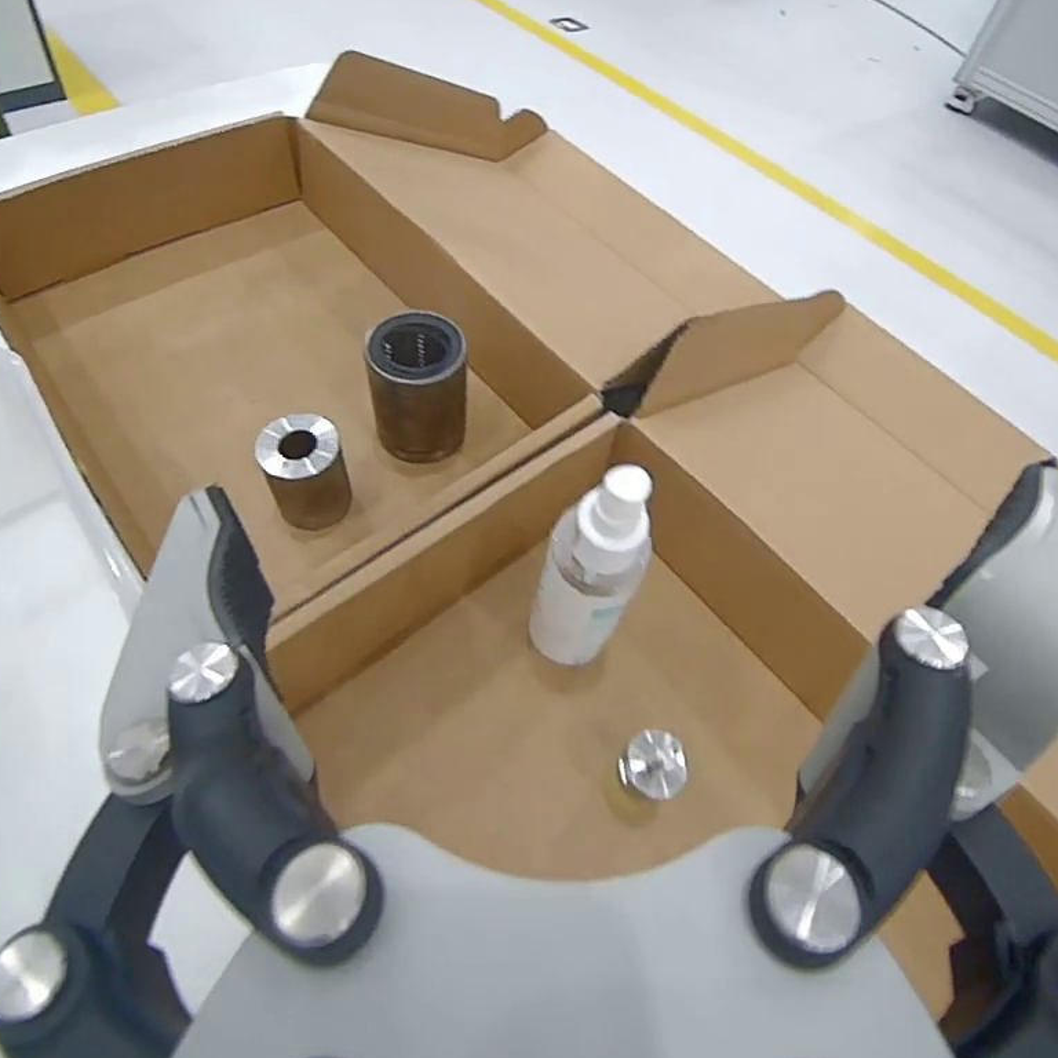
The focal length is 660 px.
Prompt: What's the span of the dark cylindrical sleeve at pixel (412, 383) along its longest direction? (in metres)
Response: approximately 0.084 m

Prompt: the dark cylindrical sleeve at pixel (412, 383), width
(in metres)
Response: approximately 0.048 m

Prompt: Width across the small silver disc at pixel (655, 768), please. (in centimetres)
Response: approximately 2.7 cm

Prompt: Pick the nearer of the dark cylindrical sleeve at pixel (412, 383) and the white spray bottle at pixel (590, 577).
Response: the white spray bottle

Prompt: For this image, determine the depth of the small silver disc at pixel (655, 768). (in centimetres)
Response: approximately 25.6 cm

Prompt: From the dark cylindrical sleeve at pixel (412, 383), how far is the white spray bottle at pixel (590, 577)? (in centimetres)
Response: approximately 13.8 cm

